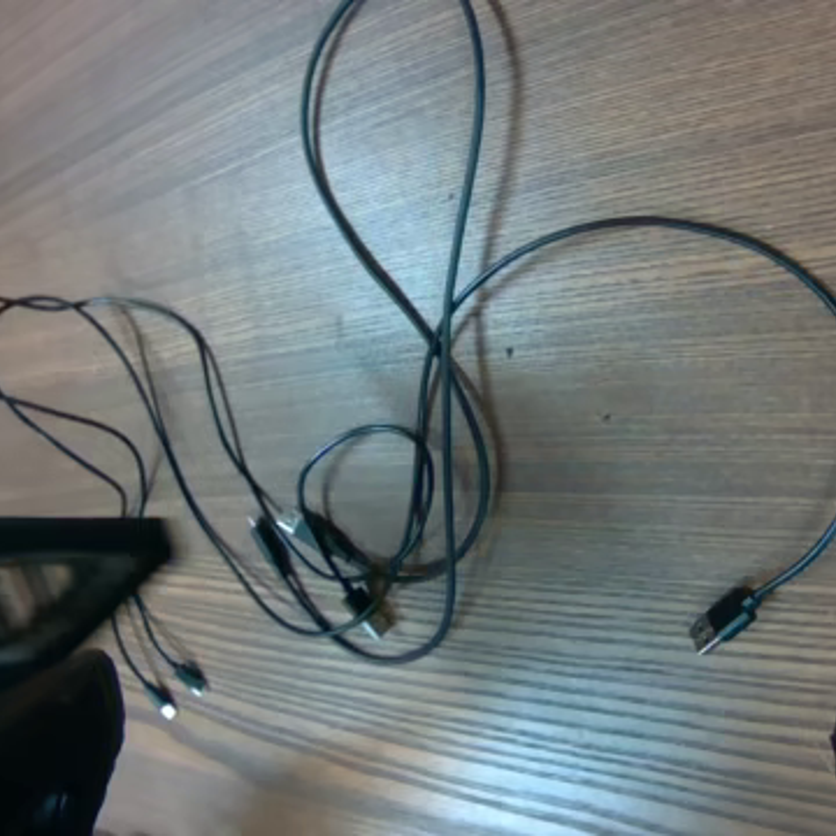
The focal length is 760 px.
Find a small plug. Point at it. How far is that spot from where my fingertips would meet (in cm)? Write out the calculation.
Where the fingertips would meet: pixel (492, 693), depth ≈ 9.5 cm
Small plug: pixel (725, 618), depth ≈ 30.4 cm
Forward = object depth - fingertip depth = 30.4 - 9.5 = 20.9 cm
Right of the fingertips ≈ 9.4 cm
Down from the fingertips ≈ 4.7 cm
Distance = √(forward² + right² + down²) = √(20.9² + 9.4² + 4.7²) = 23.4 cm
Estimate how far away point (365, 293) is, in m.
0.380
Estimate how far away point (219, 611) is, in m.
0.468
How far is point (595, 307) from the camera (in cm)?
32.0
